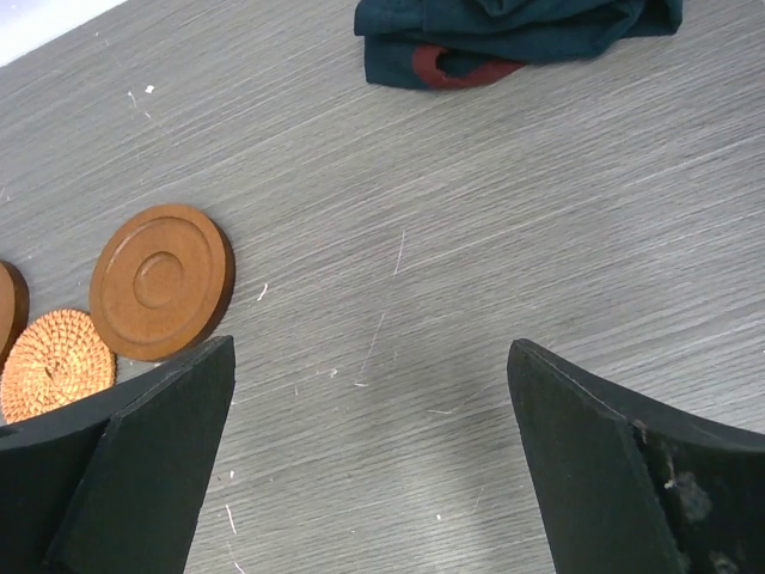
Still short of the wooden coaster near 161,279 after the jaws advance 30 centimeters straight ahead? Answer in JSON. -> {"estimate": false}
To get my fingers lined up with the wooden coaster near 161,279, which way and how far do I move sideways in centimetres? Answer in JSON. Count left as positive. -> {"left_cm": 14.5}
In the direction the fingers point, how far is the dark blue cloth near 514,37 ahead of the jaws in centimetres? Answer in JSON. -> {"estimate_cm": 20.5}
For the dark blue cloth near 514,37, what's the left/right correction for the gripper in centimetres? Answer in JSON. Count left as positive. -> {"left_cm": -8.3}
